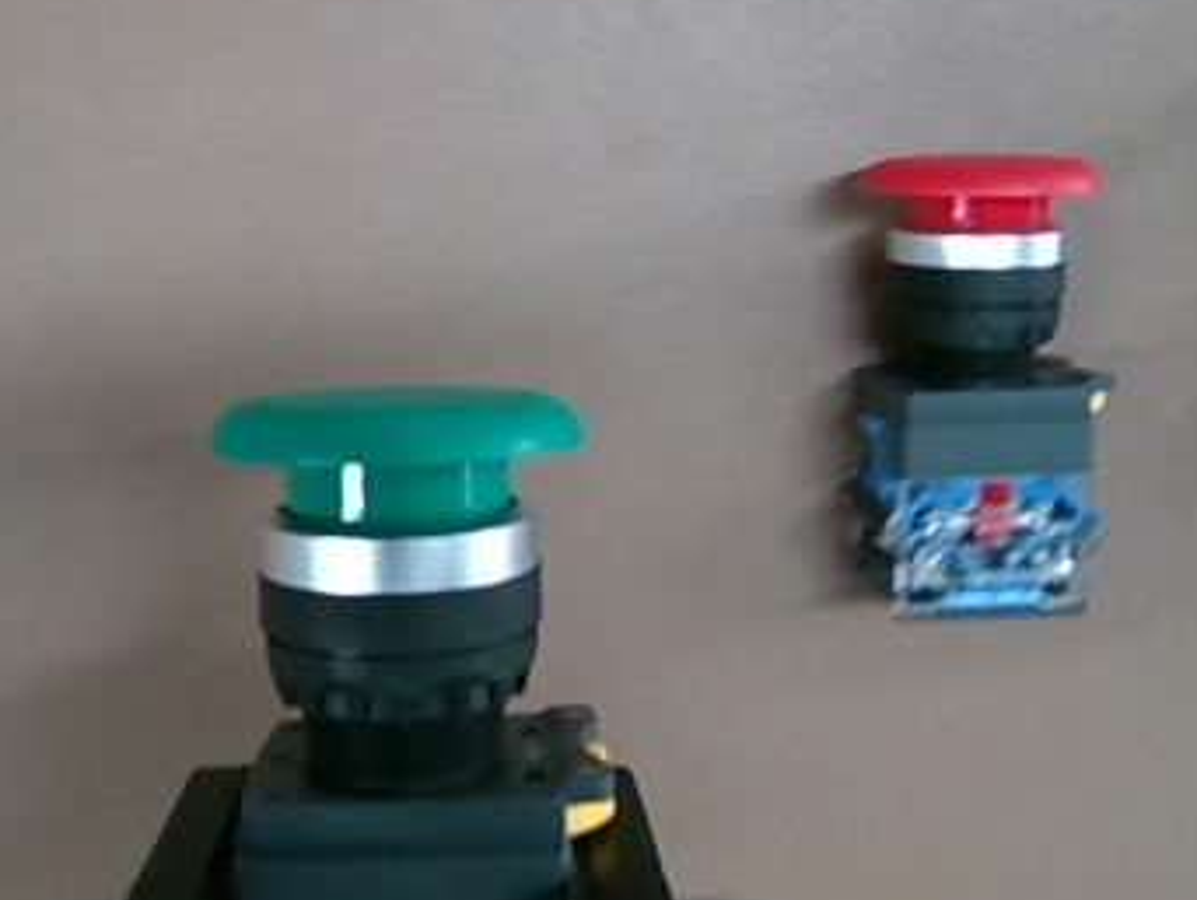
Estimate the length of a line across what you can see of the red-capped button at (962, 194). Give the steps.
True size ≈ 3.3 cm
Opposite edges: (876, 194), (1086, 194)
Apparent size = 1086 − 876 = 210 px
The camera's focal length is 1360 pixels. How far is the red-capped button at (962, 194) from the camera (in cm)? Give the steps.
Depth = focal length × true size / apparent size = 1360 × 3.3 / 210 = 21.4 cm
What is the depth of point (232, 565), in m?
0.250
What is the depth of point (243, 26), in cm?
24.0
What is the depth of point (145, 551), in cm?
25.0
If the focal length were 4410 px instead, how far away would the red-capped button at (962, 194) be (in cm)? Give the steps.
Depth = focal length × true size / apparent size = 4410 × 3.3 / 210 = 69.3 cm
